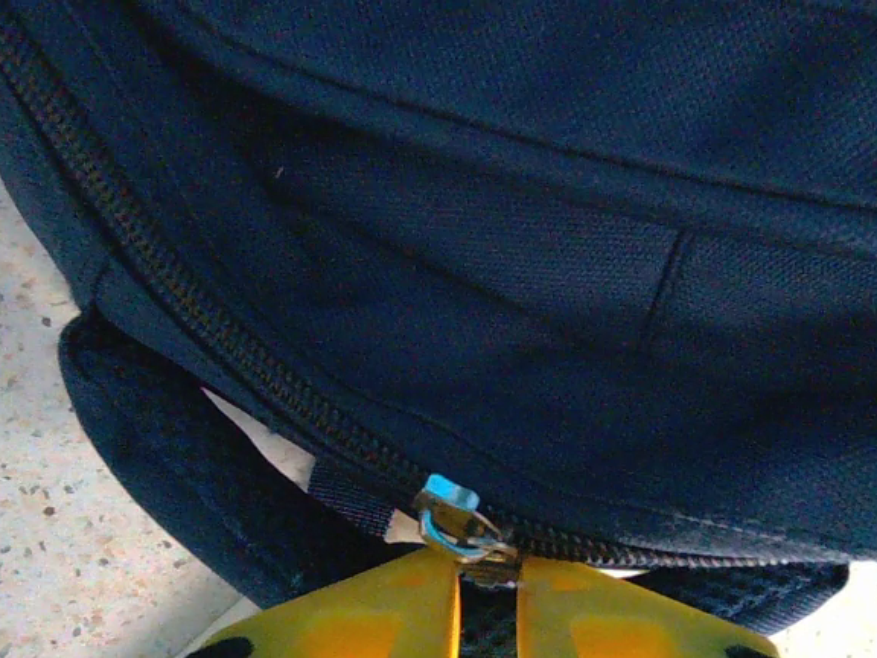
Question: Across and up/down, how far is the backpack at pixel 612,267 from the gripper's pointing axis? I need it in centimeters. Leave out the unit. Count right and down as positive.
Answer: (1.7, -4.7)

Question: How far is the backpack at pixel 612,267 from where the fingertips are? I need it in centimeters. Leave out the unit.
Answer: 5.2

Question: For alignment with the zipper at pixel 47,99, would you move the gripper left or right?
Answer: left

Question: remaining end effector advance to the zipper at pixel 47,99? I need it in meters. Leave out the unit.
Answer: 0.015

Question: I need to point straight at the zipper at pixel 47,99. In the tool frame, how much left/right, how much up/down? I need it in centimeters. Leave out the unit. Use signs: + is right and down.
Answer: (-5.8, -6.9)

